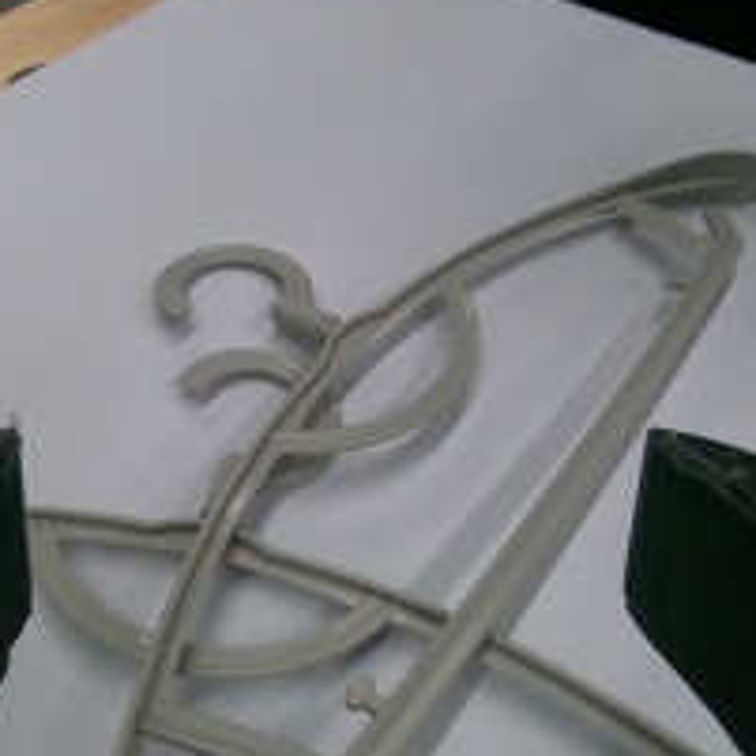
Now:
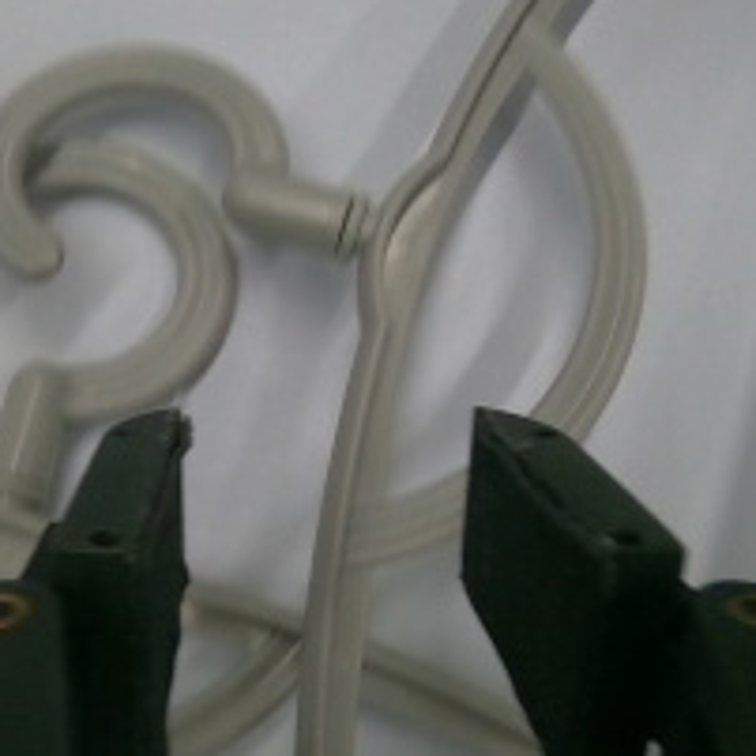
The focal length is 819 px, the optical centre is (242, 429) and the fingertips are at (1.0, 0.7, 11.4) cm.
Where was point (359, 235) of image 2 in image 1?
[327, 330]
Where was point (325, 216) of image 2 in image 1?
[312, 318]
